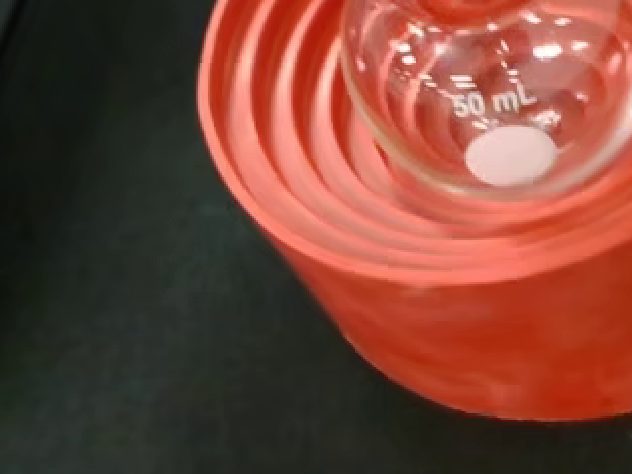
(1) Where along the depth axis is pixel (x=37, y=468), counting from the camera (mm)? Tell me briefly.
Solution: Estimated at 226 mm.
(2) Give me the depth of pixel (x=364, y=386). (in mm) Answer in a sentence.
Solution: The camera is 210 mm from pixel (x=364, y=386).
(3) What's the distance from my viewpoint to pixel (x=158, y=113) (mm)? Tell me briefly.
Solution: Roughly 259 mm.
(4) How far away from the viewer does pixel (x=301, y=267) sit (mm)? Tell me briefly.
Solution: 179 mm.
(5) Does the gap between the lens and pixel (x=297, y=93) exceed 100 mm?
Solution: Yes
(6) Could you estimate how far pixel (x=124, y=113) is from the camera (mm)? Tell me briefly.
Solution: Roughly 263 mm.
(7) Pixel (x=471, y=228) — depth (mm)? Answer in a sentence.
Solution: That's 174 mm.
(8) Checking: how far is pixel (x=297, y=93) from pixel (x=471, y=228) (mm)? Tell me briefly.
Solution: approx 41 mm
